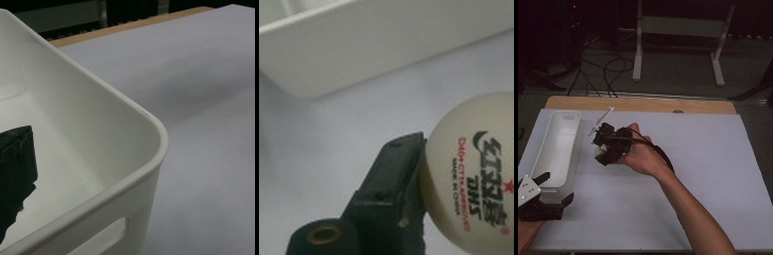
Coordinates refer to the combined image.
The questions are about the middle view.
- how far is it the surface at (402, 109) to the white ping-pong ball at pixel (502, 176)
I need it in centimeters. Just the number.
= 18.7
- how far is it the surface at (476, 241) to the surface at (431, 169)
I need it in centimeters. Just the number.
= 1.8
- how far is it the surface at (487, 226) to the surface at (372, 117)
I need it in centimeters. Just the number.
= 18.9
